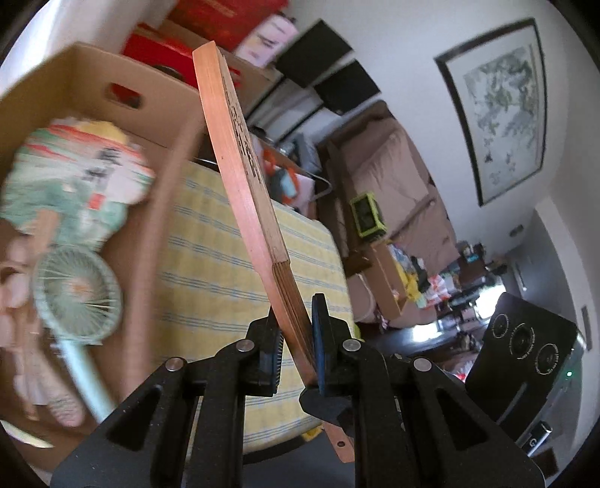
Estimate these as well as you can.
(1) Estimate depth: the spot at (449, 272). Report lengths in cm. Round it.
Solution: It's roughly 243 cm from the lens.
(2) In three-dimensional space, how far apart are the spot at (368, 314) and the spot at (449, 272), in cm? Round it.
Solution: Around 214 cm, point to point.
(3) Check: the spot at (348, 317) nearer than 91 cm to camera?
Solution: yes
